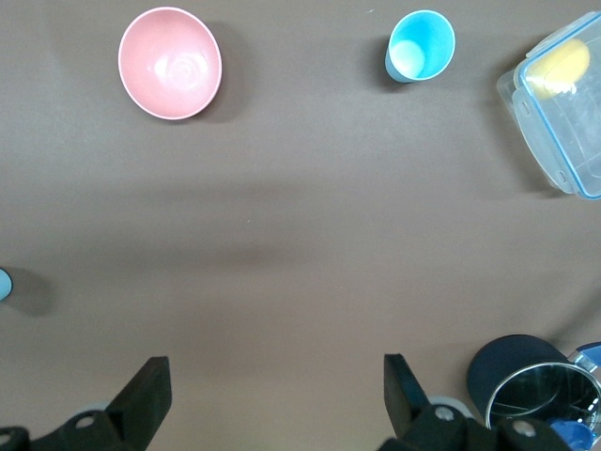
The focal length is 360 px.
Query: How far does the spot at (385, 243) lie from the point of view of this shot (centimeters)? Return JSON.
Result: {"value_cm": 56.0}
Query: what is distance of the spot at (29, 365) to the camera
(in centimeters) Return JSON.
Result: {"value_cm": 64.2}
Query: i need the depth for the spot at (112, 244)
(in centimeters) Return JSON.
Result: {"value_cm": 58.1}
